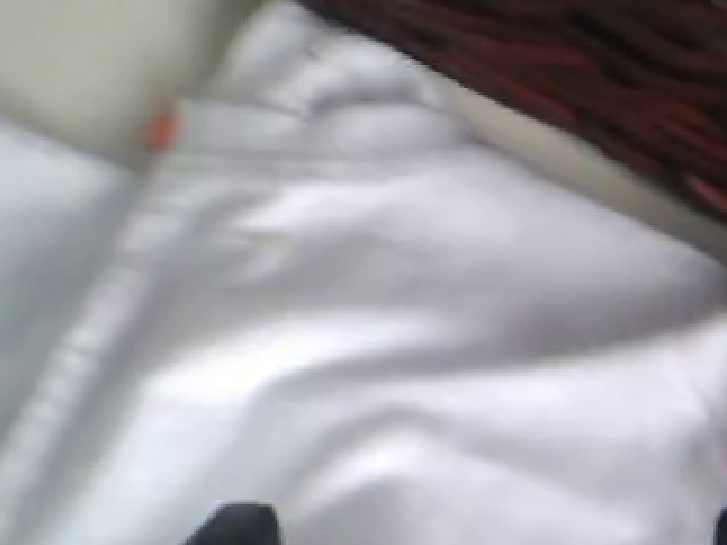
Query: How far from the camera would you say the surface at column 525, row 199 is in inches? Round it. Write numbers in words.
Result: Twelve inches.
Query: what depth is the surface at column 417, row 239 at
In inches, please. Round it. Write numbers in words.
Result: Eleven inches.
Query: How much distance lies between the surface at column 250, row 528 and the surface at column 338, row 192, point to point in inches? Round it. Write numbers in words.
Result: Seven inches.
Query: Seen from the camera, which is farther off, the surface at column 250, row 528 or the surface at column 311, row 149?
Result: The surface at column 311, row 149.
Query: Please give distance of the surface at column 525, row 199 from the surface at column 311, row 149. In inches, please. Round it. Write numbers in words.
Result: Two inches.
